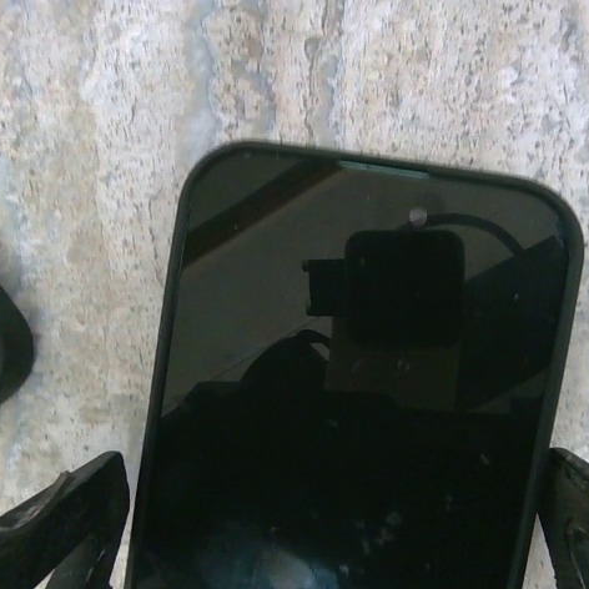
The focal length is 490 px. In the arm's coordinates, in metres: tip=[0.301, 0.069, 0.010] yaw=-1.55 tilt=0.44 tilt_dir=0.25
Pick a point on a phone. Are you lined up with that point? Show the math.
Phone: at (357, 413)
Where the gripper would land: (335, 476)
Offset right in the image ~ 0.004 m
Offset up in the image ~ 0.012 m
Image right, in the arm's axes = (cos(yaw), sin(yaw)) = (cos(-1.55), sin(-1.55)) = (0.021, -1.000)
Image up, in the arm's axes = (-sin(yaw), cos(yaw)) = (1.000, 0.021)
Move = offset right * image right + offset up * image up = 0.004 * (0.021, -1.000) + 0.012 * (1.000, 0.021) = (0.012, -0.004) m
Goal = tip + move = (0.301, 0.069) + (0.012, -0.004) = (0.313, 0.065) m
Distance to move = sqrt(0.012**2 + (-0.004)**2) = 0.013 m
Lined up (within 0.02 m)? 0.013 < 0.02, so yes
